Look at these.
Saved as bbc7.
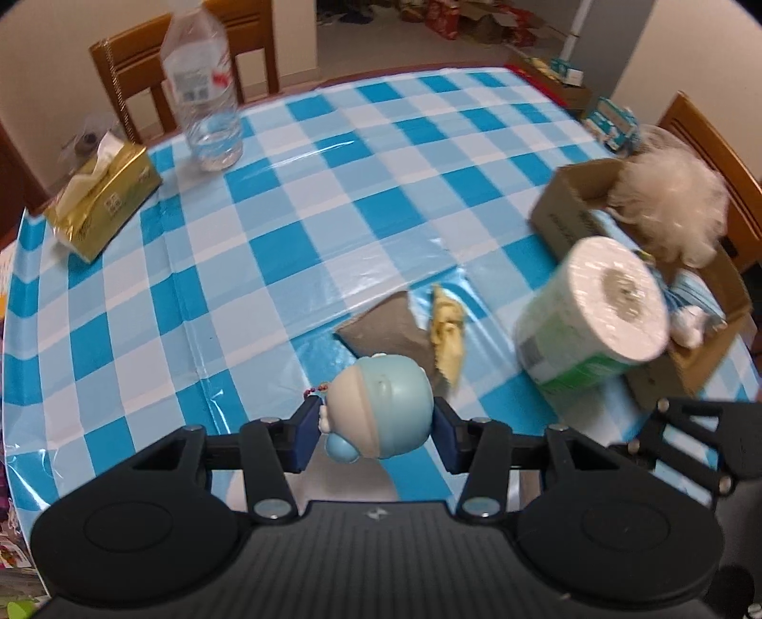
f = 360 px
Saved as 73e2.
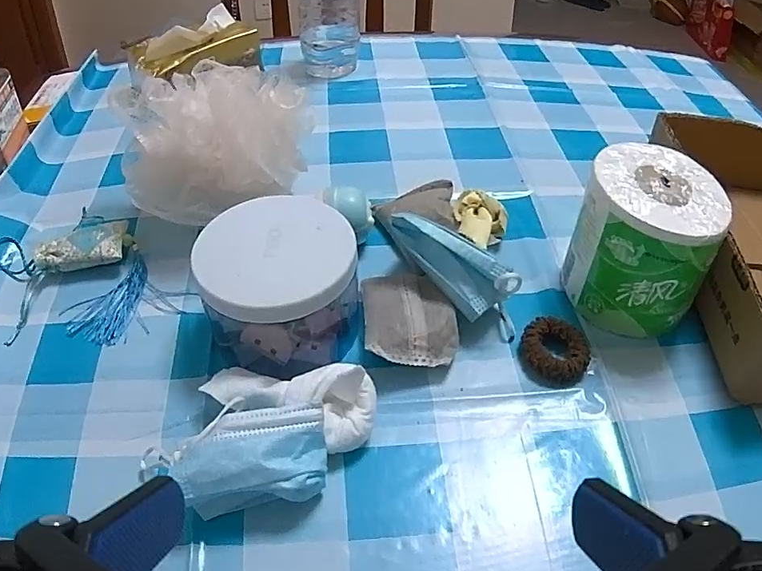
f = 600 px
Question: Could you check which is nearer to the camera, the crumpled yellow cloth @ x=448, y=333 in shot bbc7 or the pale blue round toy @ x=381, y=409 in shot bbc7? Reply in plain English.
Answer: Comparing the crumpled yellow cloth @ x=448, y=333 in shot bbc7 and the pale blue round toy @ x=381, y=409 in shot bbc7, the smaller distance from the camera belongs to the pale blue round toy.

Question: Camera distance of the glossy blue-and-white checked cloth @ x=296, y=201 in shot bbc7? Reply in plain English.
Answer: The estimated depth of the glossy blue-and-white checked cloth @ x=296, y=201 in shot bbc7 from the camera is 13.8 inches.

